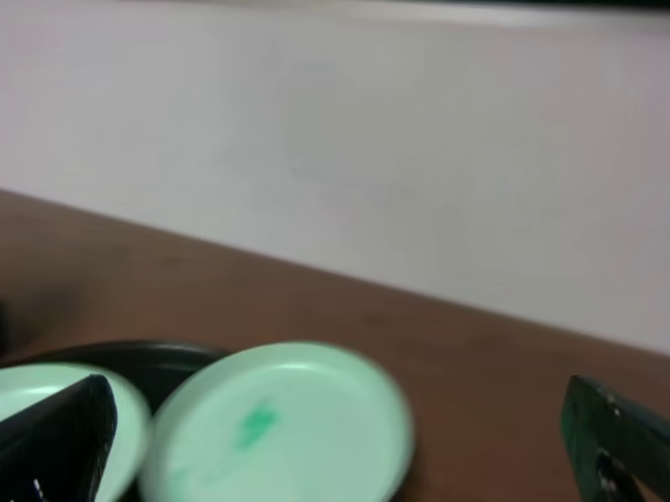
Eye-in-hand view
The depth at pixel column 365, row 81 is 23 in.
The depth at pixel column 472, row 131 is 22 in.
The depth at pixel column 359, row 432 is 13 in.
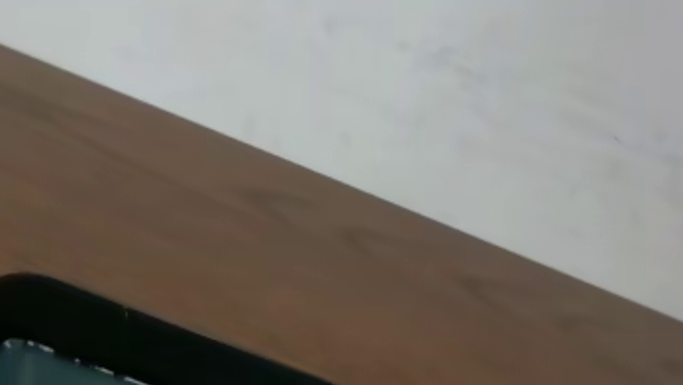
The depth at pixel column 636, row 112 is 23 in.
The depth at pixel column 672, row 6 is 22 in.
The depth at pixel column 114, row 107 is 22 in.
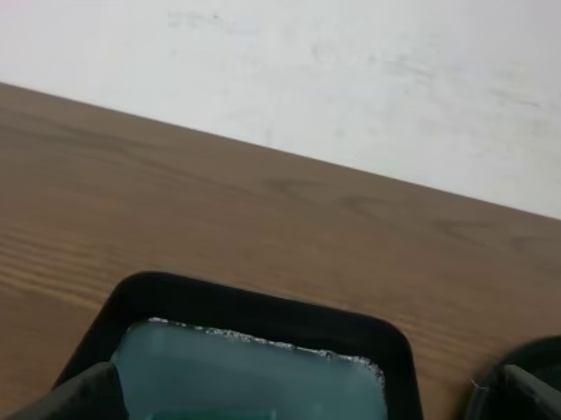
The depth at pixel column 391, row 180 is 24 in.
The depth at pixel column 327, row 250 is 17 in.
The depth at pixel column 462, row 77 is 22 in.
